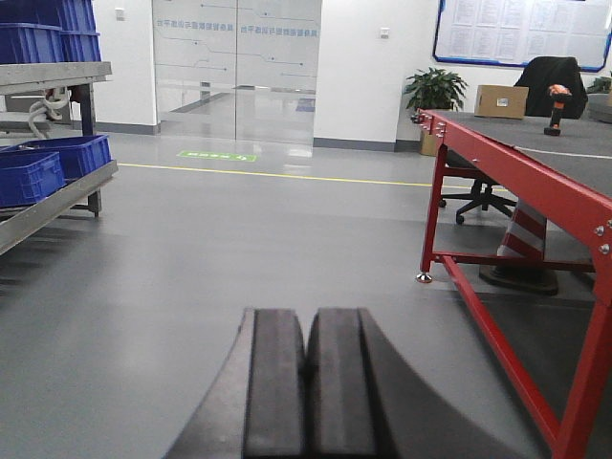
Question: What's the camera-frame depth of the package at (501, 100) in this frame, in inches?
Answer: Roughly 89.8 inches.

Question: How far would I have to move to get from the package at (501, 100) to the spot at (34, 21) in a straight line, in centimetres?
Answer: Approximately 219.5 centimetres.

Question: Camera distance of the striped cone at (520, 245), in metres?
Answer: Its depth is about 2.260 metres.

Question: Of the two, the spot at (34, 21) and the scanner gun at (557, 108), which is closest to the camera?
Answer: It's the scanner gun at (557, 108).

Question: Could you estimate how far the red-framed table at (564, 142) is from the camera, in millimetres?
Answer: Approximately 1628 millimetres.

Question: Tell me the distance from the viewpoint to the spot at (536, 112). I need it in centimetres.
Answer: About 305.3 centimetres from the camera.

